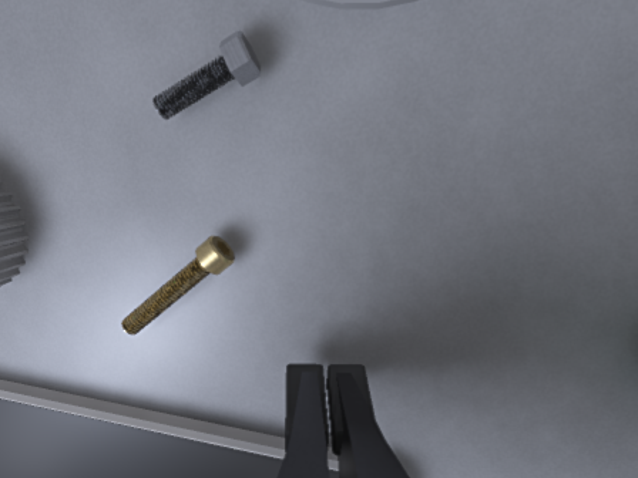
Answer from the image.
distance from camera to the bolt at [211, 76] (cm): 9.5
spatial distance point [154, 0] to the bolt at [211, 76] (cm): 2.5
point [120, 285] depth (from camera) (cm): 11.6
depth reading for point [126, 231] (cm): 11.3
